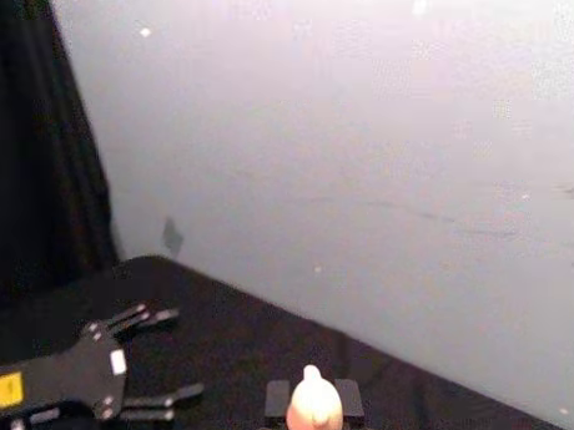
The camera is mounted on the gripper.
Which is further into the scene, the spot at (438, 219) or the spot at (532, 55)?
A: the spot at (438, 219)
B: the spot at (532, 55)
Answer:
A
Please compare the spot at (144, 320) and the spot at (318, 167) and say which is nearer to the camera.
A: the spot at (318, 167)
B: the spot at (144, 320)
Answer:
B
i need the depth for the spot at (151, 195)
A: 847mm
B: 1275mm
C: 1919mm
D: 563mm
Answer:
A
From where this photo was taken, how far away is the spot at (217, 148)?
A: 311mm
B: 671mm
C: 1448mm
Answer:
B
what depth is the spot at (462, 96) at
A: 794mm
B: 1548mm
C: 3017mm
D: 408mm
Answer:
D
